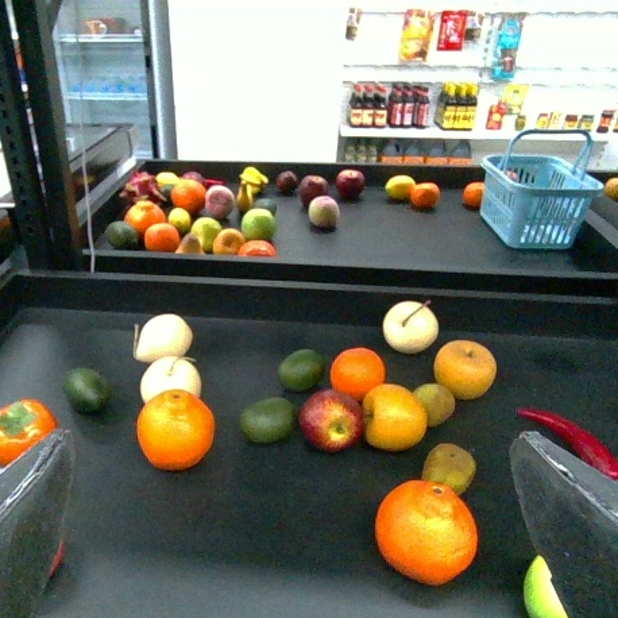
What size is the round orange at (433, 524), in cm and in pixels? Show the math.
Actual size ≈ 9.6 cm
Opposite edges: (391, 567), (460, 498)
Size in pixels = √((460 − 391)² + (567 − 498)²) = 98 px
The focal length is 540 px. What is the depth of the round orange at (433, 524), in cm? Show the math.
Distance from the camera = focal length × actual size / size in pixels = 540 × 9.6 / 98 = 52.9 cm
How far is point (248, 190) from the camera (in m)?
1.62
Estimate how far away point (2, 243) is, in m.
1.06
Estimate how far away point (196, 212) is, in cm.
150.4
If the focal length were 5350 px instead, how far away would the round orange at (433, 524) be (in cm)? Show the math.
Distance from the camera = focal length × actual size / size in pixels = 5350 × 9.6 / 98 = 524.1 cm
